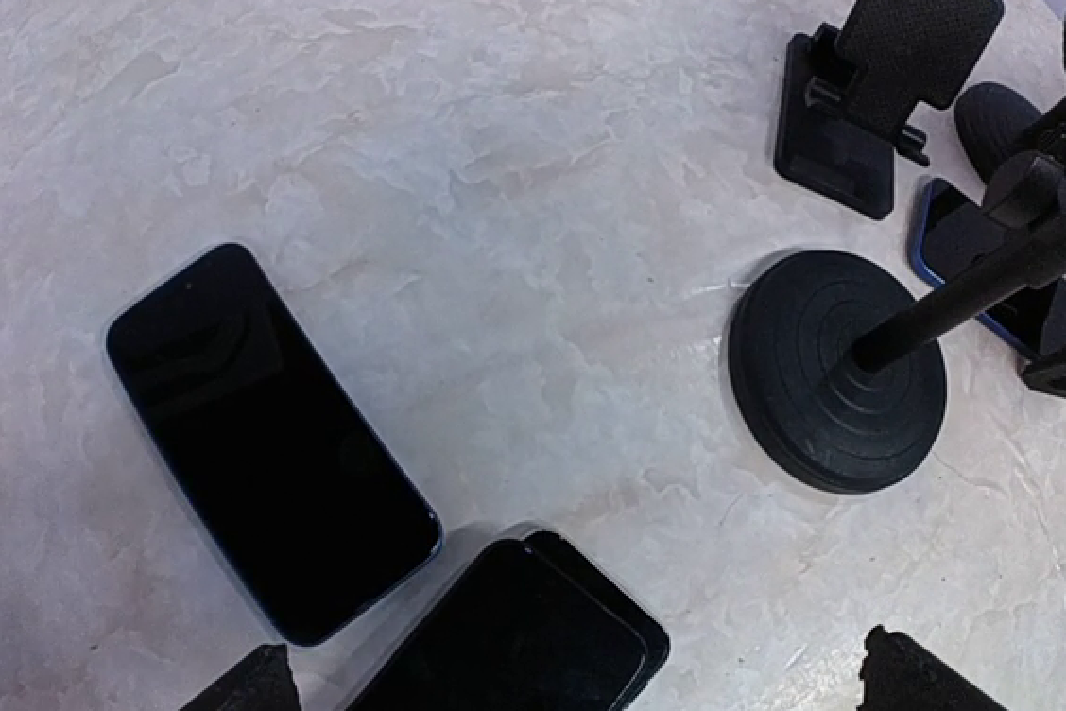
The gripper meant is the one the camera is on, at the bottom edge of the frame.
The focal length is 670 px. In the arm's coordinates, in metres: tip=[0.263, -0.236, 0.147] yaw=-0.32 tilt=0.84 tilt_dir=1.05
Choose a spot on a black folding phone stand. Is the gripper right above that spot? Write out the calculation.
Black folding phone stand: pixel (921, 23)
Where the gripper would land: (499, 638)
Error right in the image ≈ 0.178 m
Error up in the image ≈ 0.246 m
Image right, in the arm's axes = (cos(yaw), sin(yaw)) = (cos(-0.32), sin(-0.32)) = (0.949, -0.315)
Image up, in the arm's axes = (-sin(yaw), cos(yaw)) = (0.315, 0.949)
Move = error right × image right + error up × image up = 0.178 × (0.949, -0.315) + 0.246 × (0.315, 0.949) = (0.246, 0.177) m
Goal = tip + move = (0.263, -0.236) + (0.246, 0.177) = (0.509, -0.059) m
Length of the move = √(0.246² + 0.177²) = 0.303 m
Lined up (within 0.02 m)? 0.303 ≥ 0.02, so no
